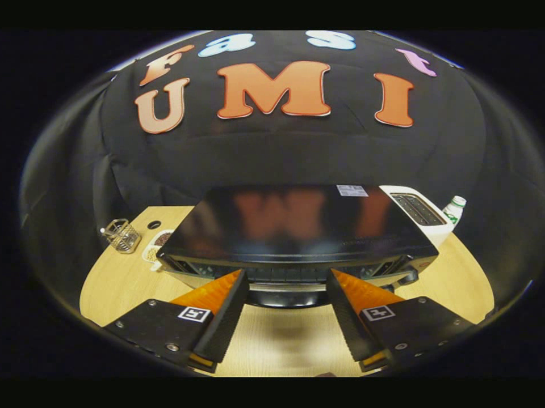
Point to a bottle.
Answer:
[453, 208]

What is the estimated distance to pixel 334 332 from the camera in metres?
0.24

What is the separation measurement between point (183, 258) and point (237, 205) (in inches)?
5.67

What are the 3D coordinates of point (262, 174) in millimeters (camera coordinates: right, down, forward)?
(-38, -126, 679)

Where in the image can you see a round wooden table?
(465, 272)

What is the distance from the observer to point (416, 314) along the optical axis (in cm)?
5.3

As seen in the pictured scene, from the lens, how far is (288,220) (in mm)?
268

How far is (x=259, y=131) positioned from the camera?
1.903 feet

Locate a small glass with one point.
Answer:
(121, 234)

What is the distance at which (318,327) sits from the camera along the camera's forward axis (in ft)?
0.83

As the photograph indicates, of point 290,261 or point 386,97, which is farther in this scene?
point 386,97

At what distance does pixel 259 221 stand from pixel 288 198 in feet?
0.28

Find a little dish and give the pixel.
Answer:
(157, 246)

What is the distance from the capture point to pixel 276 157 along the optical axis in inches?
24.93

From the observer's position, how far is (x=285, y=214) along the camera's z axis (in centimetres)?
28.2

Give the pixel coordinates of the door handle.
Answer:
[286, 296]

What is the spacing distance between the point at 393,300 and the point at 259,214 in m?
0.23

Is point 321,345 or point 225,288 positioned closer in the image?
point 225,288

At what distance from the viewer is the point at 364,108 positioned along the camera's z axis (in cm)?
47.7

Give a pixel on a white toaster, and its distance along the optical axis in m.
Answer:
(419, 211), 0.346 m

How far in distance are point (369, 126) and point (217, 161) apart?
0.56 meters

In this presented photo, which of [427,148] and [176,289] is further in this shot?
[427,148]

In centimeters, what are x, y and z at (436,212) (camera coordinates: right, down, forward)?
(40.2, 1.8, 32.5)
